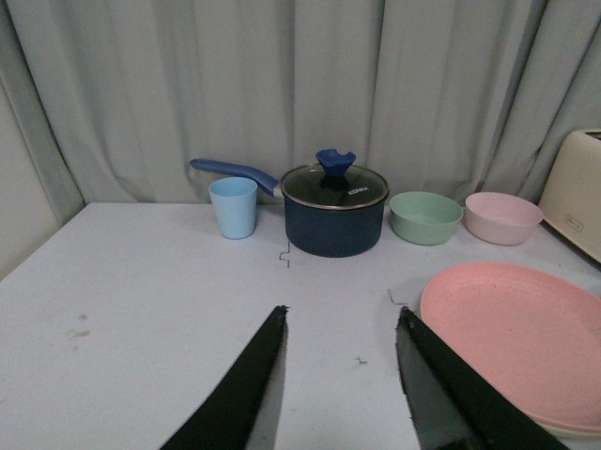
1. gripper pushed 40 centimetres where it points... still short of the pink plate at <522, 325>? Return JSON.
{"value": false}
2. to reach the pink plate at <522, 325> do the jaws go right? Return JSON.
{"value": true}
